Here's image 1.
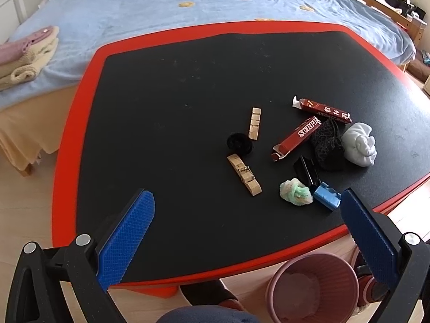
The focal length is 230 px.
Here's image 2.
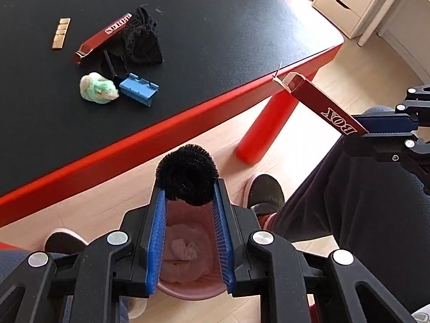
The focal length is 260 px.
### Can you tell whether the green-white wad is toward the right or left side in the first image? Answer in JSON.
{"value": "right"}

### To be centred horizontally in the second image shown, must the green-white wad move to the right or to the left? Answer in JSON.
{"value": "right"}

